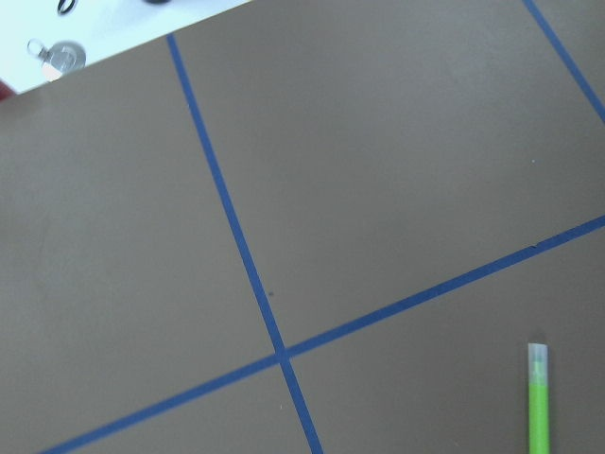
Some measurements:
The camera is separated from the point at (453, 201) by 18 in.
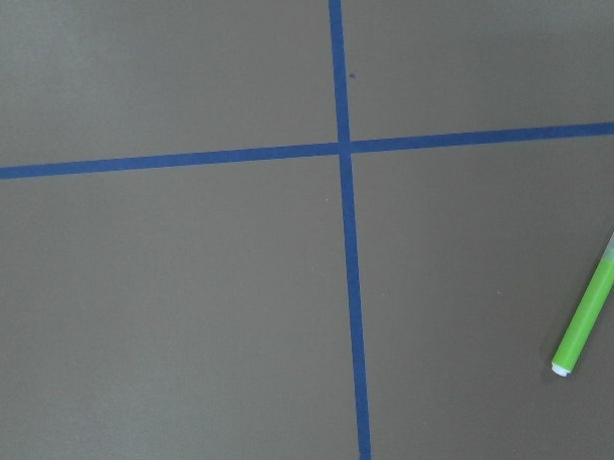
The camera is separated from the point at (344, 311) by 16 in.
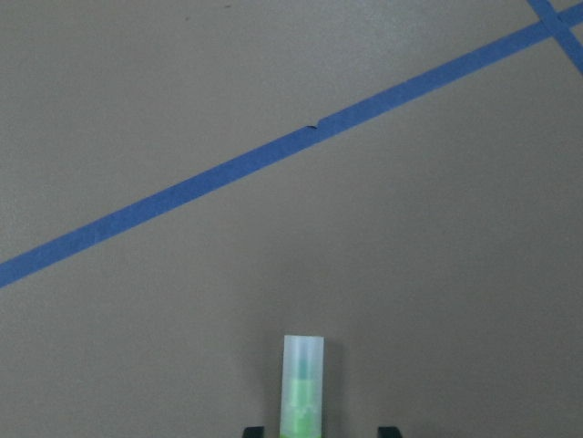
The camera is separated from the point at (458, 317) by 7 in.
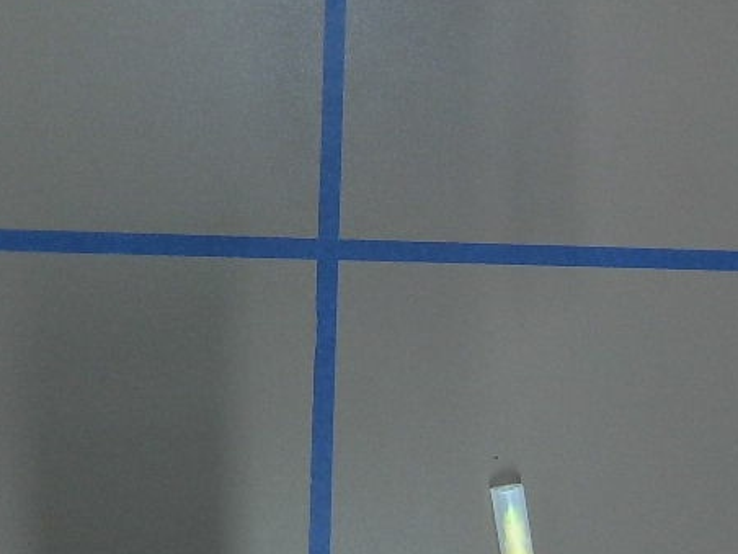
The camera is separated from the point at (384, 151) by 14 in.
